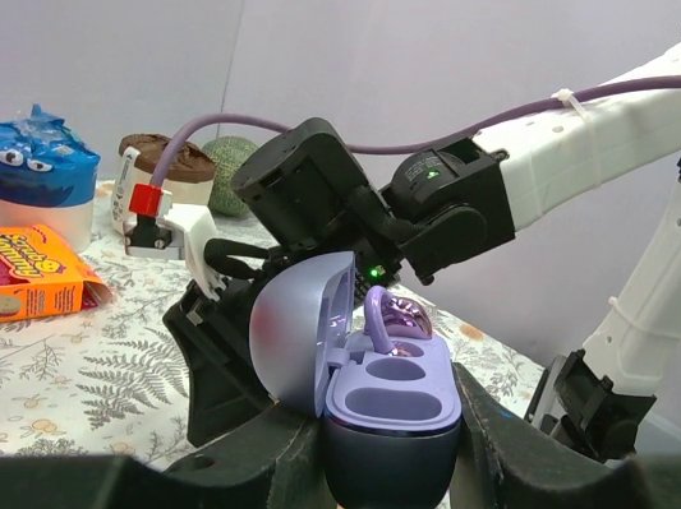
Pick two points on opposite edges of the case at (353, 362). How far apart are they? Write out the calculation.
Real size ≈ 5.6 cm
Opposite edges: (293, 267), (440, 500)
Size in pixels = √((440 − 293)² + (500 − 267)²) = 275 px
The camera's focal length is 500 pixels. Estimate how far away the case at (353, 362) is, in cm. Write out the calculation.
Distance from the camera = focal length × real size ÷ size in pixels = 500 × 5.6 ÷ 275 = 10.2 cm
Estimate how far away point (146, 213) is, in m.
0.300
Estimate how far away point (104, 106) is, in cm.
73.5
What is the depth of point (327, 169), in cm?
28.7
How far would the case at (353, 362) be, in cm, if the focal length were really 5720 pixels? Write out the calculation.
Distance from the camera = focal length × real size ÷ size in pixels = 5720 × 5.6 ÷ 275 = 116.5 cm
